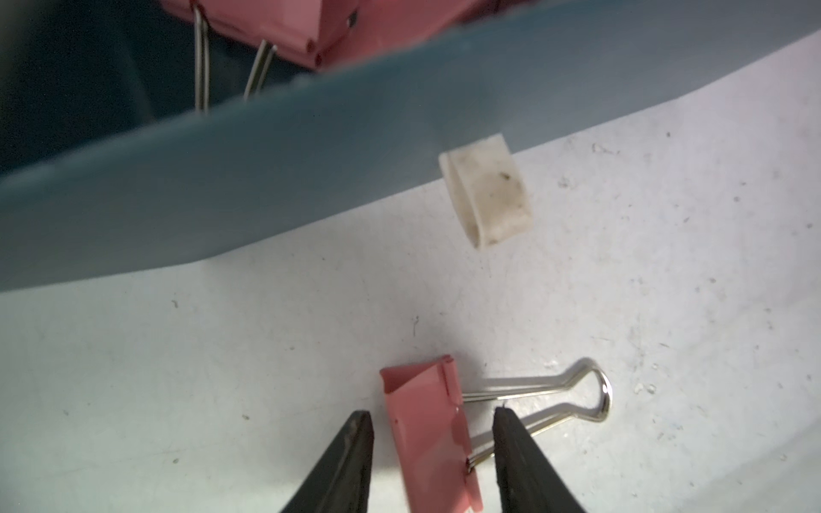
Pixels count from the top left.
To line the gripper up with the pink binder clip at (426,444) in its own frame, it must move 0.4 centimeters down.
